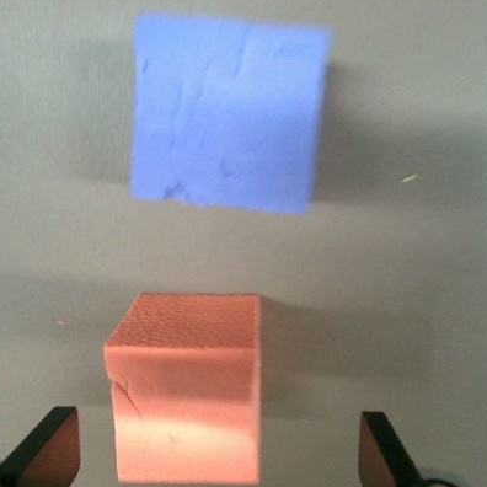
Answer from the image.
Tell me the horizontal and vertical moves to align the end effector with the orange block. Give it in cm. Round it. Number only. Use signs: + is right and up. -2, 2
What's the hand-relative offset to the purple-blue cube (cm)? Round it. Number only. Use signs: + is right and up and forward. 0, 12, 0
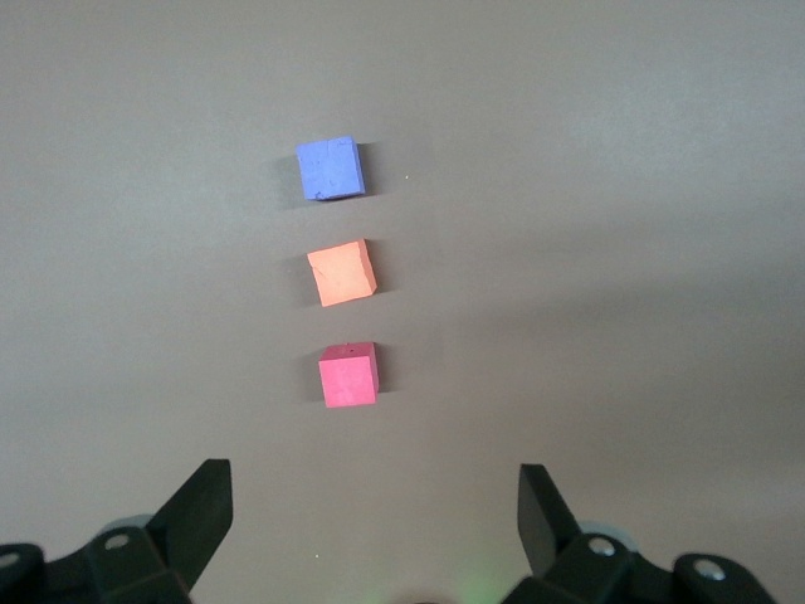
Tell me the horizontal and vertical moves to align the end effector with the orange block. Give it in cm. Round it. Number only. Count right and up as positive. -6, 7
What's the hand-relative offset to the purple-blue cube at pixel (328, 162) (cm)? Round it. Number only. Count right and up and forward as positive. -7, 19, 38
